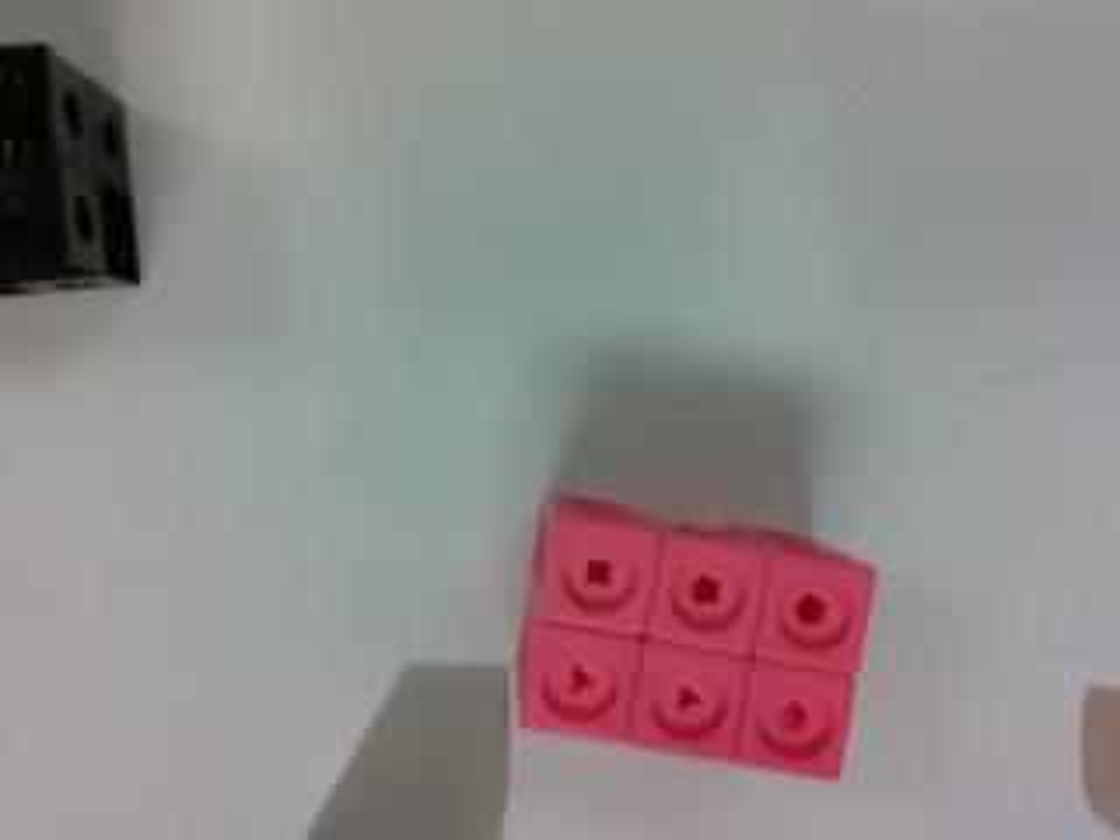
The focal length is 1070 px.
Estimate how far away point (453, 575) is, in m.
0.229
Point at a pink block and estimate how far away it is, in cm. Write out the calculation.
Position in the image: (799, 708)
Edges: (787, 772), (804, 669)
Apparent size = √((804 - 787)² + (772 - 669)²) = 104 px
Physical size ≈ 1.9 cm
Distance from the camera = focal length × physical size / apparent size = 1070 × 1.9 / 104 = 19.5 cm
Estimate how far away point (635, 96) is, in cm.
22.7
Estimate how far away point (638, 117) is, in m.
0.228
